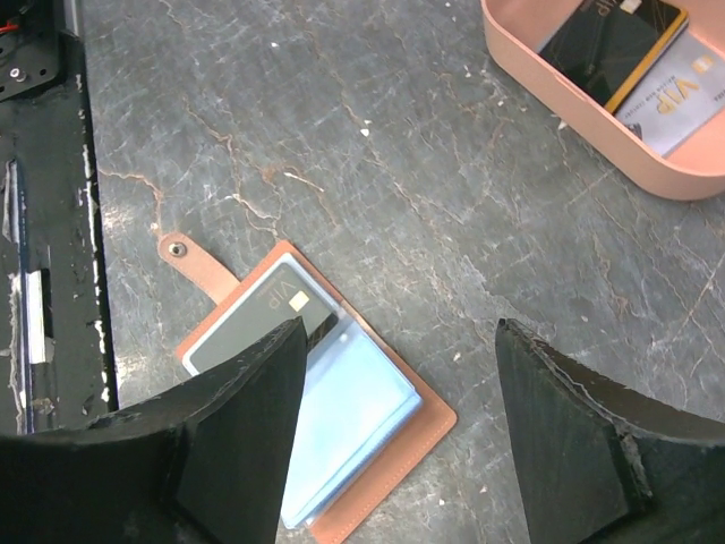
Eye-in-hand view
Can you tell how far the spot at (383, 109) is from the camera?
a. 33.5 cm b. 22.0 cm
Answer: a.
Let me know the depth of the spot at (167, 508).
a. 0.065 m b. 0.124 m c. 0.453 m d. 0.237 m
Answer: a.
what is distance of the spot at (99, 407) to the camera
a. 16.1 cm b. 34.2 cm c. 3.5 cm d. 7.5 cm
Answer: b.
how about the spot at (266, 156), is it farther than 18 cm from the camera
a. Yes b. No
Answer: a.
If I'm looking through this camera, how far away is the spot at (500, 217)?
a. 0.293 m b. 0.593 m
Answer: a.
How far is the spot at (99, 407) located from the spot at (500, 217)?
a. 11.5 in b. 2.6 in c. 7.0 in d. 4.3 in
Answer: a.
